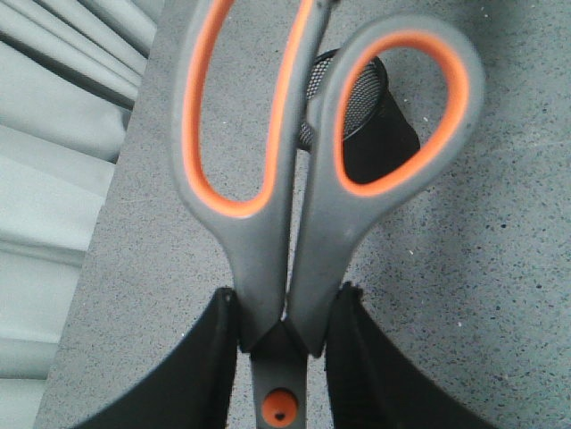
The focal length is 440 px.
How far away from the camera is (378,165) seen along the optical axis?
0.35 metres

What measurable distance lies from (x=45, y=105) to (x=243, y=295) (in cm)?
56.8

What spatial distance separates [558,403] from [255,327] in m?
0.25

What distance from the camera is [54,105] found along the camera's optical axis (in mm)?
581

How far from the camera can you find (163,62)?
25.71 inches

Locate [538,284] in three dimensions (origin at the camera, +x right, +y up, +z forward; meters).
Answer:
(0.168, -0.059, 0.296)

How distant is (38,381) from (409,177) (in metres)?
0.55

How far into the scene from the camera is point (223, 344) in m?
0.08

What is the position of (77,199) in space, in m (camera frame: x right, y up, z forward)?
(-0.262, -0.004, 0.555)

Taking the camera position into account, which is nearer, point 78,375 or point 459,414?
point 459,414

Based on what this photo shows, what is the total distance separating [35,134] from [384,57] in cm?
43.4

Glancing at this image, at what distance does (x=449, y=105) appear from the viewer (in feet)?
0.35

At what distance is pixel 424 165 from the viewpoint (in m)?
0.10

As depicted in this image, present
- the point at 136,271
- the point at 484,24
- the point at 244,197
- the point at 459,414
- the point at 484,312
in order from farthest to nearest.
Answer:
the point at 136,271
the point at 244,197
the point at 484,24
the point at 484,312
the point at 459,414

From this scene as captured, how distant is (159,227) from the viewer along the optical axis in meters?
0.51

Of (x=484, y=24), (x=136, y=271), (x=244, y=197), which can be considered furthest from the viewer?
(x=136, y=271)

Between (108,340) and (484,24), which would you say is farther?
(108,340)

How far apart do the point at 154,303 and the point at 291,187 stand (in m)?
0.40

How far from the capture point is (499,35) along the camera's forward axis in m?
0.39

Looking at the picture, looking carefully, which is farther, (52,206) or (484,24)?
(52,206)

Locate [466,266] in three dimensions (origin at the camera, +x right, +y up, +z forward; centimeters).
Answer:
(13.2, -5.1, 32.4)

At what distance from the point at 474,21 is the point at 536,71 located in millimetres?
83

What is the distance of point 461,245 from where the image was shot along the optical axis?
332 mm
